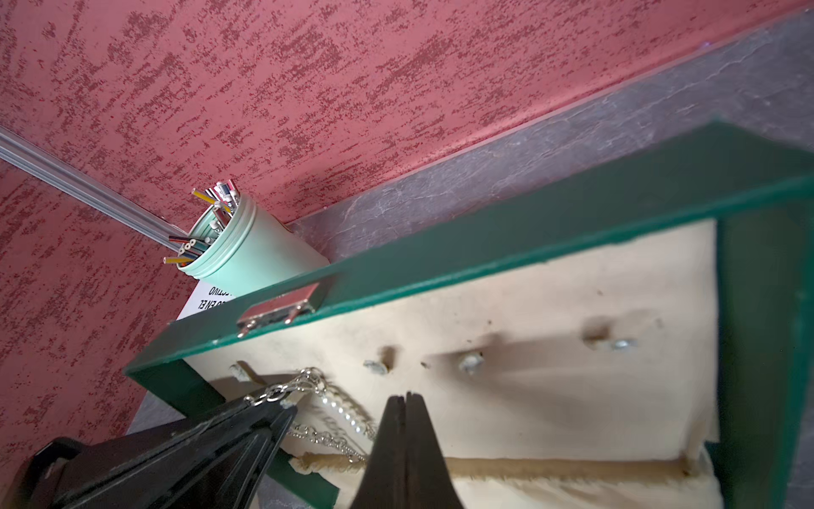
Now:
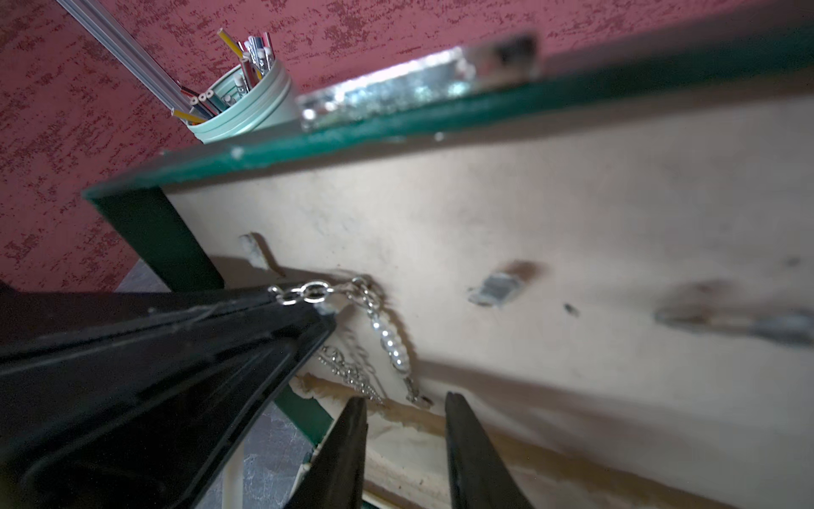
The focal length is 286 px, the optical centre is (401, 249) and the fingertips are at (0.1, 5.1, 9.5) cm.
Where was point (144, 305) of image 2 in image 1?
[168, 431]
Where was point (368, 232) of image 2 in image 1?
[306, 347]
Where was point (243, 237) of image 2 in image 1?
[232, 367]
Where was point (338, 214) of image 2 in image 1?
[285, 341]
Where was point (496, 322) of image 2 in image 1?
[395, 381]
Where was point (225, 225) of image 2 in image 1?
[219, 361]
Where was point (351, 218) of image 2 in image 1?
[294, 342]
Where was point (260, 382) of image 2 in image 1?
[251, 464]
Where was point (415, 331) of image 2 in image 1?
[358, 397]
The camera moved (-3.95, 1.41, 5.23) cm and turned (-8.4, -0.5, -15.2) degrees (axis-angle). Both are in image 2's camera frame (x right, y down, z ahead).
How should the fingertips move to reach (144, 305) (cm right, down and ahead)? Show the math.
Same point in image 1: (168, 431)
Lens distortion: small, but non-square pixels can throw off triangulation
Depth by eye ~ 7.5 cm
Right of the camera = (x - centre x) * depth / focal length = (144 - 401) * 7.5 / 286 = -6.7 cm
Down from the camera = (y - centre y) * depth / focal length = (305 - 249) * 7.5 / 286 = 1.5 cm
Offset = (right, down, depth) - fingertips = (-6.7, 1.5, 7.5) - (0.1, 5.1, 9.5) = (-6.8, -3.6, -2.0) cm
Between the fingers? no
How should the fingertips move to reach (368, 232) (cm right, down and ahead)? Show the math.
Same point in image 1: (306, 347)
Lens distortion: small
With the camera's turn undone = (306, 347) rotated by (8.4, 0.5, 15.2) degrees = (296, 276)
Parallax in x = 296 - 368 = -72 px
Pixels from centre = 296 - 401 = -105 px
Depth = (focal length * move right - pixels from centre * move ahead) / parallax = (286 * (-3.95) - (-105) * 5.23) / (-72) = (-1129.7 - (-549.15)) / (-72) = -580.55 / (-72) = 8.1 cm
Right of the camera = (x - centre x) * depth / focal length = (368 - 401) * 8.1 / 286 = -0.9 cm
Down from the camera = (y - centre y) * depth / focal length = (232 - 249) * 8.1 / 286 = -0.5 cm
Offset = (right, down, depth) - fingertips = (-0.9, -0.5, 8.1) - (0.1, 5.1, 9.5) = (-1.0, -5.6, -1.4) cm
Between the fingers? no
